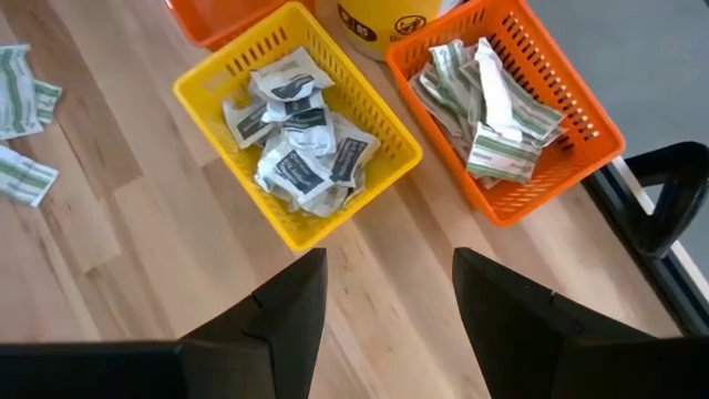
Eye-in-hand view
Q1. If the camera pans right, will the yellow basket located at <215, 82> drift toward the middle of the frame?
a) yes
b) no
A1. b)

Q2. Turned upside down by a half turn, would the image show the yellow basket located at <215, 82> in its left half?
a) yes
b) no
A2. b)

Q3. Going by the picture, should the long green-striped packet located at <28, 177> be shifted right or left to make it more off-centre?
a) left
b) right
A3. a)

